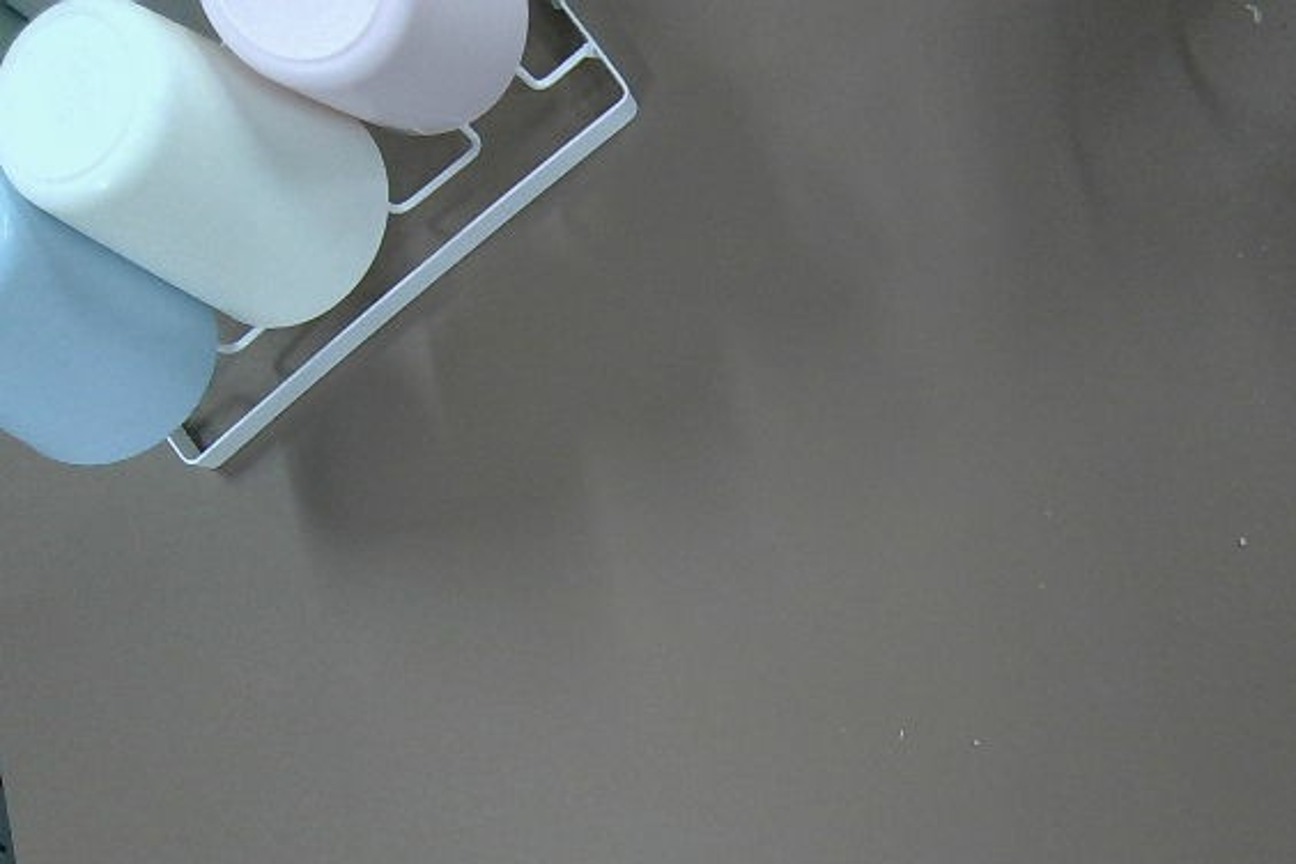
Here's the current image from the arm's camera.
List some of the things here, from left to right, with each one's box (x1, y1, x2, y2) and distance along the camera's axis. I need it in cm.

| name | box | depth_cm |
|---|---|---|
| white plastic cup | [0, 0, 388, 326] | 29.9 |
| blue plastic cup | [0, 175, 218, 464] | 31.0 |
| white plastic cup | [202, 0, 529, 133] | 28.0 |

